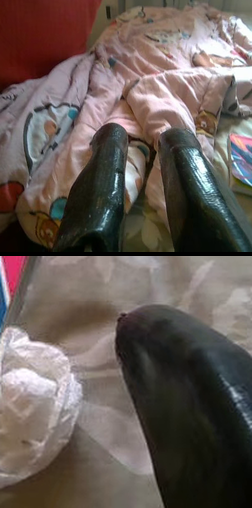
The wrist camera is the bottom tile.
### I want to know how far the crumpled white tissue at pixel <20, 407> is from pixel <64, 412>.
14 mm

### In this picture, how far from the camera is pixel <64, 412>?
163 mm

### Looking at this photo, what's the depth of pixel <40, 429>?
159 mm

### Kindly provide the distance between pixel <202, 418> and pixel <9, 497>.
106 mm

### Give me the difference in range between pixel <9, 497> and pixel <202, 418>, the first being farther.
89 mm

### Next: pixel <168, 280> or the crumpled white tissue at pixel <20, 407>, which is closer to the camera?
The crumpled white tissue at pixel <20, 407>

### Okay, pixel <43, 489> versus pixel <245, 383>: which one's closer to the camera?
Pixel <245, 383>

